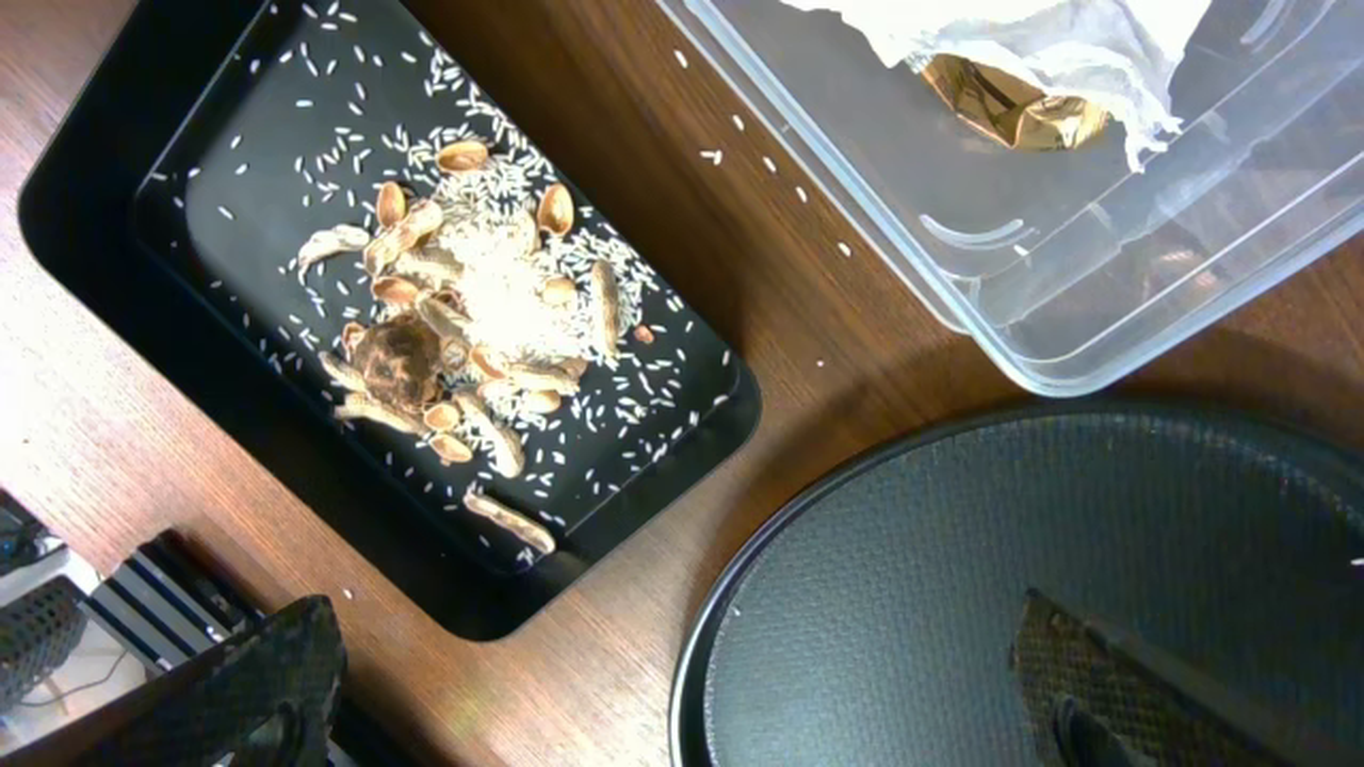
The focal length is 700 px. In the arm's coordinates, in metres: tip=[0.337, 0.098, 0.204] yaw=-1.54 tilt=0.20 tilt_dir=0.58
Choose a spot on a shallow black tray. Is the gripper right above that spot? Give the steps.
Shallow black tray: at (167, 267)
Where the gripper would land: (737, 325)
Offset right in the picture: about -0.266 m
Offset up in the picture: about 0.020 m
Picture right, in the arm's axes = (cos(yaw), sin(yaw)) = (cos(-1.54), sin(-1.54)) = (0.031, -1.000)
Picture up, in the arm's axes = (-sin(yaw), cos(yaw)) = (1.000, 0.031)
Move = offset right * picture right + offset up * picture up = -0.266 * (0.031, -1.000) + 0.020 * (1.000, 0.031) = (0.012, 0.267) m
Goal = tip + move = (0.337, 0.098) + (0.012, 0.267) = (0.349, 0.365) m
Distance to move = sqrt(0.012^2 + 0.267^2) = 0.267 m
Lined up (within 0.02 m)? 0.267 >= 0.02, so no
